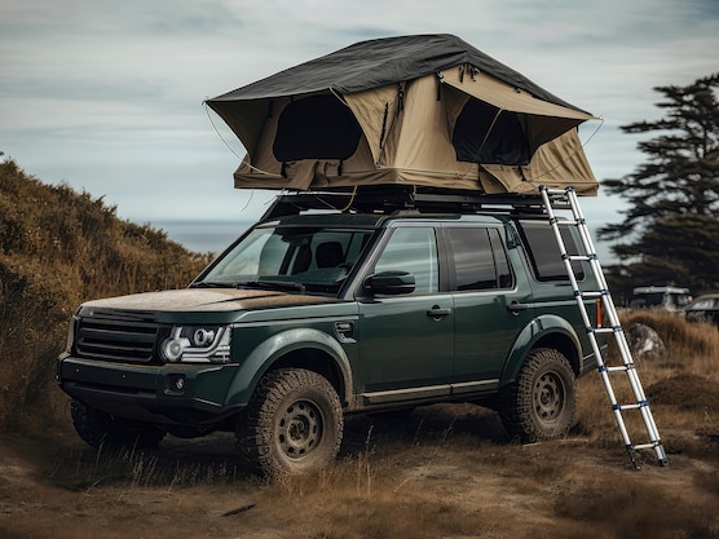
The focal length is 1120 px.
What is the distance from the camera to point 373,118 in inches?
380

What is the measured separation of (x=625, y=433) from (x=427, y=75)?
3.59 m

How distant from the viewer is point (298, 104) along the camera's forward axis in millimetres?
10557

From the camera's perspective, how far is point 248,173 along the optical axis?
10896mm

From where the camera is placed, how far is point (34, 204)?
50.7 feet

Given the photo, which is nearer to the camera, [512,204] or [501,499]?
[501,499]

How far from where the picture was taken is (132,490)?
8125 millimetres

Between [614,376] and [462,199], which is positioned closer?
[462,199]

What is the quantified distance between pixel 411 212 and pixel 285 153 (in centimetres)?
158

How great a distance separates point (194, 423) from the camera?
804cm

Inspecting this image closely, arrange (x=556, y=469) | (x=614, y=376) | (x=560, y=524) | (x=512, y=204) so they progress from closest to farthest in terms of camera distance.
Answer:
1. (x=560, y=524)
2. (x=556, y=469)
3. (x=512, y=204)
4. (x=614, y=376)

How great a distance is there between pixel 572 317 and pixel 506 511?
341 centimetres

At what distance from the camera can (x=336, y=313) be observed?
340 inches

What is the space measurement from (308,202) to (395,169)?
1231 mm

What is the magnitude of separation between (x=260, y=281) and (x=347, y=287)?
0.87 meters

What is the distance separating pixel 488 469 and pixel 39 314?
577 cm

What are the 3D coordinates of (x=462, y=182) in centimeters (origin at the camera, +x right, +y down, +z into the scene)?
(95, -80, 1030)

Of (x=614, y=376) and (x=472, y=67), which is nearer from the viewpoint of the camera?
(x=472, y=67)

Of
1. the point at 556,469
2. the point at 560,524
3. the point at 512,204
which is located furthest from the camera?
the point at 512,204

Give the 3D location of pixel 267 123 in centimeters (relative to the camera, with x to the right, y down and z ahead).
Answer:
(-90, -142, 1087)

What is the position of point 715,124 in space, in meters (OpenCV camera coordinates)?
(19.52, -7.94, 61.32)

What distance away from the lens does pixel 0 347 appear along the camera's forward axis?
1104 centimetres

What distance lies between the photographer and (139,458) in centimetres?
916
